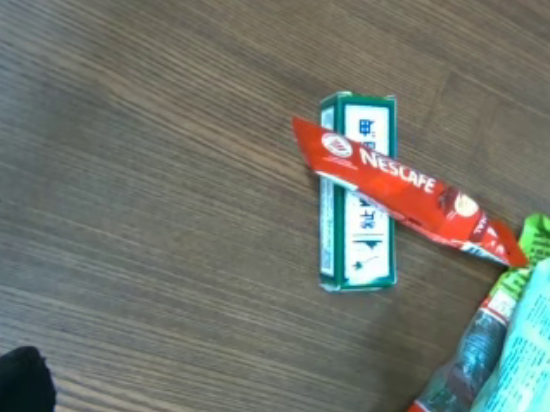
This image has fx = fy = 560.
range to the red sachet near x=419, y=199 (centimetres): 28.3
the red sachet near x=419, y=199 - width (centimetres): 2.6
